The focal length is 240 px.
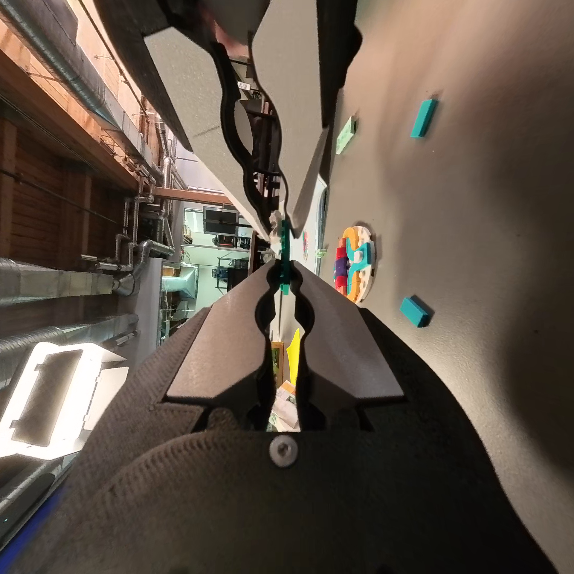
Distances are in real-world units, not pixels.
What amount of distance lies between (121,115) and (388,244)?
4.67 meters

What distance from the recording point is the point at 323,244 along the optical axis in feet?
0.89

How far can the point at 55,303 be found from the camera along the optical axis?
3286mm

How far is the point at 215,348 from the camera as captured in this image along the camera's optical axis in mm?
78

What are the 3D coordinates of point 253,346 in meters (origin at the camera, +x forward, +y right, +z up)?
(0.079, -0.011, -0.020)

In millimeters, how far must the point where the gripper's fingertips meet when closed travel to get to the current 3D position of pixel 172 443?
114

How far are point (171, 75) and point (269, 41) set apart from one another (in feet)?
0.14

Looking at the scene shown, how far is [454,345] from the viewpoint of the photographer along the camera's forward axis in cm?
10.0

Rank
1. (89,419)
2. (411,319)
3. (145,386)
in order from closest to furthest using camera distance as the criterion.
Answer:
(145,386) < (411,319) < (89,419)

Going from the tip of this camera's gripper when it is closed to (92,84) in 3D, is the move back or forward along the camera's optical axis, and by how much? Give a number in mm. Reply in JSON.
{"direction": "forward", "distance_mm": 2592}

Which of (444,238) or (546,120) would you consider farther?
(444,238)

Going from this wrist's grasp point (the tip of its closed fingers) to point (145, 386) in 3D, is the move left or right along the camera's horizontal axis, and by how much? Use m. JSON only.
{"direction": "left", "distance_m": 0.039}

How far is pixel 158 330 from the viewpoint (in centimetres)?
496.7

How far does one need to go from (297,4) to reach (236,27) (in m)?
0.04

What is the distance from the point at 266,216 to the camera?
0.473ft

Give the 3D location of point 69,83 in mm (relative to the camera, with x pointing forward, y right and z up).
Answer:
(2582, -2329, 2184)

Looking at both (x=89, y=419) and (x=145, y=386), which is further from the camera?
(x=89, y=419)

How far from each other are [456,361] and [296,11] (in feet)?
0.47

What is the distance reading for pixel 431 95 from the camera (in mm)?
122

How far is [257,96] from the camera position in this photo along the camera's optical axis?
3232mm

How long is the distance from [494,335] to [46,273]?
11.888ft

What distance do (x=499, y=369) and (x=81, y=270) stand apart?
471.7cm

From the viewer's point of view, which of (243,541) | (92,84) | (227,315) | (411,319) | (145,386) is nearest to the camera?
(243,541)

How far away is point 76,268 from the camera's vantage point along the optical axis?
3572 mm

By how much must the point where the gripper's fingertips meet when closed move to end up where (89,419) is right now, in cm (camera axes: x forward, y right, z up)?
(52.4, -55.5, -38.7)

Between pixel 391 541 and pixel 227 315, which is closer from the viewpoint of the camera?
pixel 391 541

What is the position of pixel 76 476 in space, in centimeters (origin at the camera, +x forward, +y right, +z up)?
(5.0, -4.3, -3.9)
